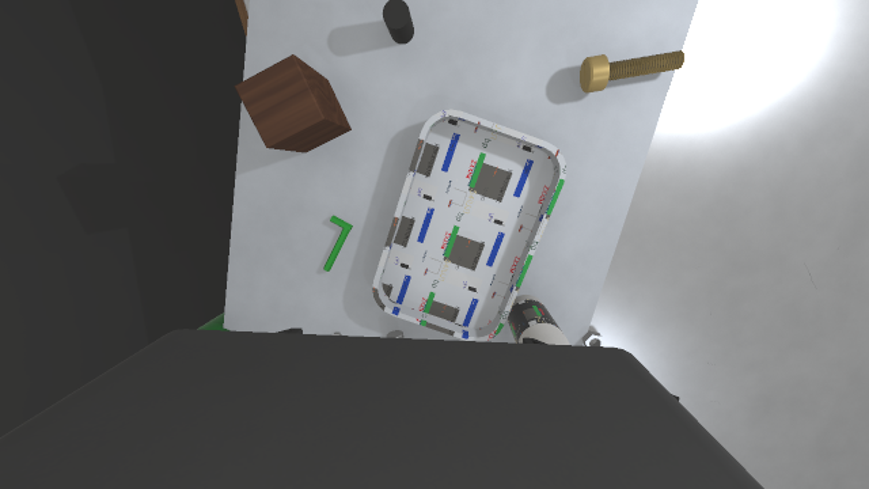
<question>Can you see if the nut @ <592, 336> is left of the fingertips?</question>
<answer>no</answer>
<question>How far left or right should I steer the arm to line up with the bottle @ <534, 322>?</question>
<answer>right: 3.8 inches</answer>
<question>How far does the hand have to reach forward to get level with the block @ <292, 106>?</question>
<answer>6.2 inches</answer>
<question>Should the hand be moved left or right to match up with the cylinder @ <398, 21>?</question>
<answer>left</answer>
<question>What 3D move, in the hand's own frame, puts the fingertips on the bolt @ <604, 71>?</question>
<answer>right: 6.1 inches, up: 5.9 inches, forward: 7.9 inches</answer>
<question>L/R offset to the tray @ <467, 224> from the tips?</question>
<answer>right: 1.6 inches</answer>
<question>In the direction the gripper is pointing, how far off is the nut @ <592, 336>?</question>
<answer>8.4 inches</answer>
<question>Is my end effector aligned on the hex key @ <338, 242> inside 2 inches?</question>
<answer>no</answer>
